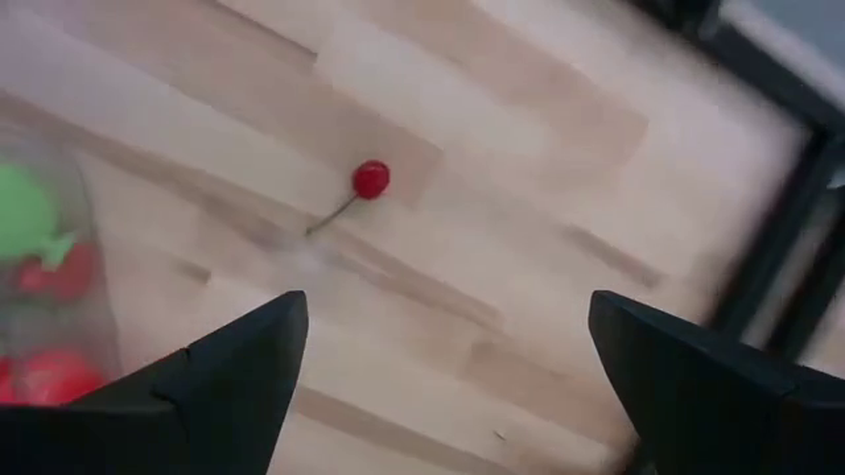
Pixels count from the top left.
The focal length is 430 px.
Which side of the red cherry at (371, 177), left or right, should a spoon go if it must sit between the red cherry at (371, 177) and the green fruit at (28, 209) in the picture?
left

If a marble started at the green fruit at (28, 209) and rolled straight toward the left edge of the photo, would it cross the photo's centre line?
no

